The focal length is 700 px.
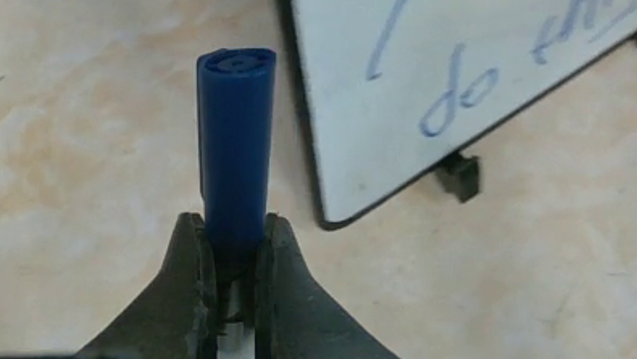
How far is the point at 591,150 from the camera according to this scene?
417 millimetres

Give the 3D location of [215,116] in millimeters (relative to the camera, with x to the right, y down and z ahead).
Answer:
(-16, -10, 106)

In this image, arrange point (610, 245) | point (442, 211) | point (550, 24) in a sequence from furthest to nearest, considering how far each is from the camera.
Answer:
point (610, 245) > point (442, 211) > point (550, 24)

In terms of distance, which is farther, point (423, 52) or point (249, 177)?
point (423, 52)

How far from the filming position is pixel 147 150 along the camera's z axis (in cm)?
34.4

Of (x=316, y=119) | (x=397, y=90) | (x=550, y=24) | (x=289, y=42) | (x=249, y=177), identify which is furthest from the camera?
(x=550, y=24)

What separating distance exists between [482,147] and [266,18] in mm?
139

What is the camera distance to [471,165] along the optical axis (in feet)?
1.18

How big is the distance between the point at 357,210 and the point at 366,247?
0.124 feet

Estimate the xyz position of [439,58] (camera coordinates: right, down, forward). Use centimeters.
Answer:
(4.9, -5.0, 28.9)

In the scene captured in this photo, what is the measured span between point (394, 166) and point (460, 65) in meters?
0.06

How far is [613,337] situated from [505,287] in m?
0.07

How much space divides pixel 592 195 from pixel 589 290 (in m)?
0.05

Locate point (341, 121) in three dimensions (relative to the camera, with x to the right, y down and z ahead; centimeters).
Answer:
(0.8, -2.3, 27.9)

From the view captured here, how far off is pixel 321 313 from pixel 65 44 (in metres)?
0.28

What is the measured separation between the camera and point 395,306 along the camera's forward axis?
378 mm

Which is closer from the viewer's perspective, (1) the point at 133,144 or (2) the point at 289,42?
(2) the point at 289,42

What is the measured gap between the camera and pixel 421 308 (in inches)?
15.03

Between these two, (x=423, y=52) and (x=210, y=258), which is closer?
(x=210, y=258)

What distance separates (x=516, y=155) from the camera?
40.3 cm

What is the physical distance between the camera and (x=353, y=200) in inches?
13.17

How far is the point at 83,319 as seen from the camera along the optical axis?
0.33 m

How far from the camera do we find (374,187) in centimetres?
33.8
